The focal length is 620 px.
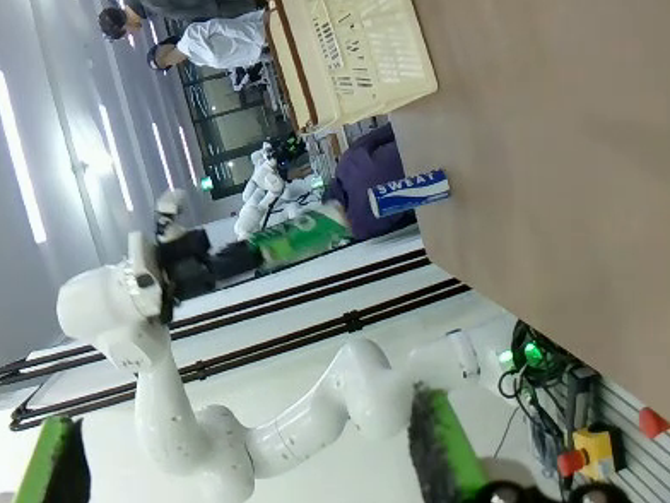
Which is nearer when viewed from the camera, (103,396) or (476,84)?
(476,84)

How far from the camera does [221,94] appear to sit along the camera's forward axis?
21.067 feet

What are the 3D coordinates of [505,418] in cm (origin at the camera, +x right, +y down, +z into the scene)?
(44.2, 42.2, 149.3)

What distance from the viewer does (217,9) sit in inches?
109.75

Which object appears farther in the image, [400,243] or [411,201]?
[400,243]

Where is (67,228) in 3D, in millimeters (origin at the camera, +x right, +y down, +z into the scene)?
(-1712, -147, 3672)

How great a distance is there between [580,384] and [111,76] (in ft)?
17.46

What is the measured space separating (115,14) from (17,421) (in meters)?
2.08

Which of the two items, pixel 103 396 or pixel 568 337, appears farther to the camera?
pixel 103 396

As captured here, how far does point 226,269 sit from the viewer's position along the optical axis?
80.3 cm

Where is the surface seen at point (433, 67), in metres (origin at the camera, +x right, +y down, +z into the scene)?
(0.158, -0.284, 0.921)

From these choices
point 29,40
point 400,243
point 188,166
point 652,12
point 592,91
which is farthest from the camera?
point 188,166

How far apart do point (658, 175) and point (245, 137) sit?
20.722 ft

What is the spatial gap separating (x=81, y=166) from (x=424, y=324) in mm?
3242

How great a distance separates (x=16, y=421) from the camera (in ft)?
6.21

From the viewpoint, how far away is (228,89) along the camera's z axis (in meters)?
6.43

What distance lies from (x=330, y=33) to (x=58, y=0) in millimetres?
4504

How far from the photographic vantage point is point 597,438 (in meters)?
0.89

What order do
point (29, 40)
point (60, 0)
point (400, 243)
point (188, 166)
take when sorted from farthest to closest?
point (188, 166) > point (60, 0) > point (29, 40) > point (400, 243)

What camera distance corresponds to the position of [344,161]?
7.741ft

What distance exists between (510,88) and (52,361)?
1.72 meters

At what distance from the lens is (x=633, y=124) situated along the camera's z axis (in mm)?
464

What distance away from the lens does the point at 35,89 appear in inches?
143.55
